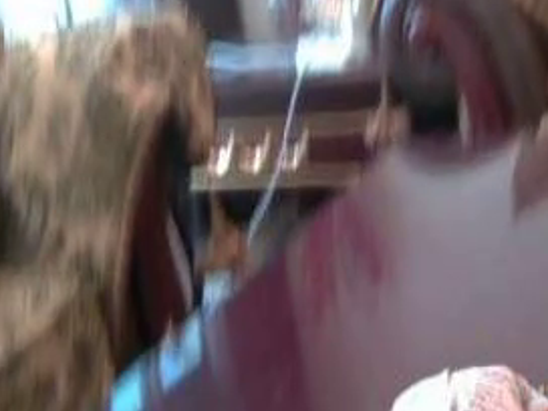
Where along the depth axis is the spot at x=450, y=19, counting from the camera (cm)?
118.5
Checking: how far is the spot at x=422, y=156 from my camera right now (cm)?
78.8
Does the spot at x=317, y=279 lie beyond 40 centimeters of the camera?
yes
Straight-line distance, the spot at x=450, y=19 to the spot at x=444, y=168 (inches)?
20.8
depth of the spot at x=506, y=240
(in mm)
520
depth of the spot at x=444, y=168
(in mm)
725
